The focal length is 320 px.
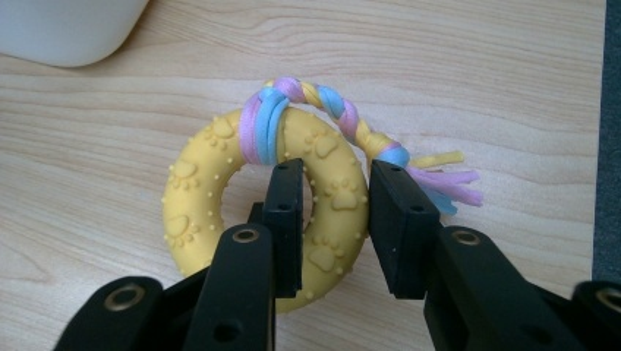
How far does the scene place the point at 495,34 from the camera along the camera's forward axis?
16.7cm

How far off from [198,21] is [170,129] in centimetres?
6.5

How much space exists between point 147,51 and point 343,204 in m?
0.147

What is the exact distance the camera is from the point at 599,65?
6.30 inches

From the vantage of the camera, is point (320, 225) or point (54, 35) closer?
point (320, 225)

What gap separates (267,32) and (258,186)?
3.37 inches

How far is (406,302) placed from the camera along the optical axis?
13.3 centimetres

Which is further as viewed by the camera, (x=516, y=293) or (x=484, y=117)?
(x=484, y=117)

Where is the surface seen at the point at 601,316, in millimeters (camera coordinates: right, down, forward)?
(50, 24, 54)

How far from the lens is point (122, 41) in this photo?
0.534 feet

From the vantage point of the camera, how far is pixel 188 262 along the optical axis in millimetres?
95

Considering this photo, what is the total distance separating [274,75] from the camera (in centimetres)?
16.5

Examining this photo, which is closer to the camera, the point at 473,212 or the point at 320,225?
the point at 320,225

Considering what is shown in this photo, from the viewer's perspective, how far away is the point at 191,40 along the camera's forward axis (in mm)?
173

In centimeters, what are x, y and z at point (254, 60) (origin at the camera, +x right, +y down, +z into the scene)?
(-3.0, -6.1, 16.8)

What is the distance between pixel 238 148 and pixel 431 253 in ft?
0.213

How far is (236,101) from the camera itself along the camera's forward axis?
16.2 centimetres
